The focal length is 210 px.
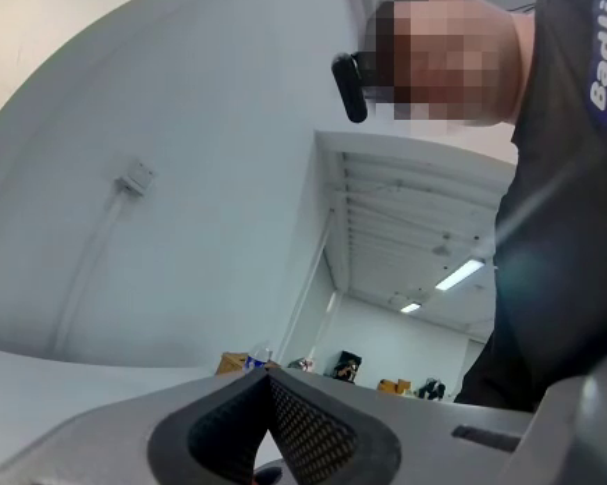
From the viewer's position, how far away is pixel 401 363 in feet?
15.80

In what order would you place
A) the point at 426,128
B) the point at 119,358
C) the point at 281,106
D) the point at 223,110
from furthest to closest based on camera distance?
the point at 426,128, the point at 281,106, the point at 223,110, the point at 119,358

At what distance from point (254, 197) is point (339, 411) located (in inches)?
40.48

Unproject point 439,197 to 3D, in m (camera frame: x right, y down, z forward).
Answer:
(1.331, -0.457, 1.945)

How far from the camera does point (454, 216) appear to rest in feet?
6.72

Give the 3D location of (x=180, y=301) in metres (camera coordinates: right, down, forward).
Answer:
(-0.457, 0.218, 0.676)

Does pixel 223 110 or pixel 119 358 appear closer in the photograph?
pixel 119 358

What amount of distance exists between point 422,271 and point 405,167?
6.494 feet

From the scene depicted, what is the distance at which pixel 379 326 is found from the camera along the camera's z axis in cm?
526.8

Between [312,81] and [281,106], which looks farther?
[312,81]

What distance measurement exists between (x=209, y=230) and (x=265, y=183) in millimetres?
449

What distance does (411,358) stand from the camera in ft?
15.82

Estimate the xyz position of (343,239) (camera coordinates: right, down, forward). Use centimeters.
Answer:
(61.3, -5.7, 327.9)

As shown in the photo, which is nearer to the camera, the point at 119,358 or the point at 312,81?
the point at 119,358

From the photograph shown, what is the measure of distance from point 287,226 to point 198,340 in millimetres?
942

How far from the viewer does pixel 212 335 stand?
0.89 metres

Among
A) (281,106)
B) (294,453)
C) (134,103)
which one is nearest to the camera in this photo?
(294,453)

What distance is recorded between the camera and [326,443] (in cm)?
5.7

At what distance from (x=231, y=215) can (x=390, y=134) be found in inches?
46.92

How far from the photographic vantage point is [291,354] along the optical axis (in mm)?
3404

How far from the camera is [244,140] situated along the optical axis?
85.5 cm

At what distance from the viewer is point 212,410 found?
0.188ft

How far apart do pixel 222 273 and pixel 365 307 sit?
532.0 cm
